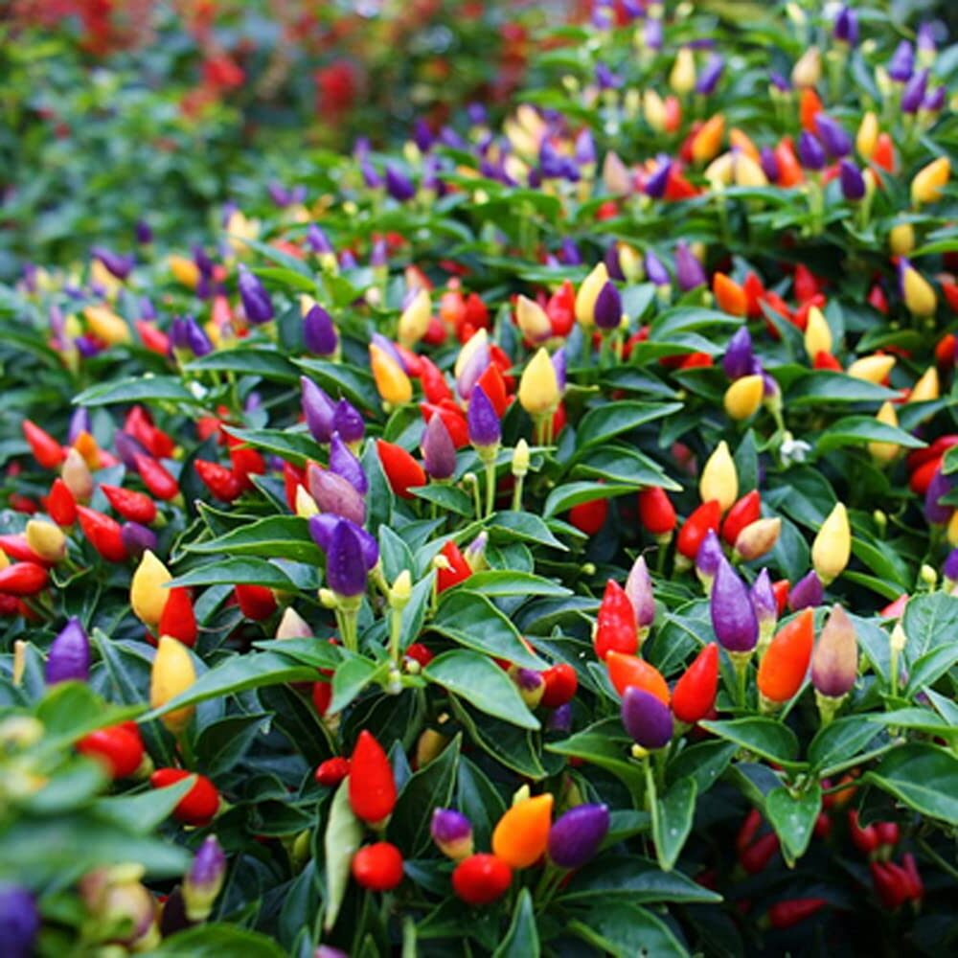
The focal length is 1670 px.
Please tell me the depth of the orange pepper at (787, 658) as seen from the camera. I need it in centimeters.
roughly 45.4 centimeters
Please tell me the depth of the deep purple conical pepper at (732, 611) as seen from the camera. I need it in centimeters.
roughly 46.0 centimeters
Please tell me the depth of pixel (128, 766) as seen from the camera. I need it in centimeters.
roughly 44.4 centimeters
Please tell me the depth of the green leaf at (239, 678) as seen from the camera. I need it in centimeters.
roughly 43.5 centimeters
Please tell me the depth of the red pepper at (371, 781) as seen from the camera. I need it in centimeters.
roughly 44.2 centimeters
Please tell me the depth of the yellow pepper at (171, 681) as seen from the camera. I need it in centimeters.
roughly 44.5 centimeters
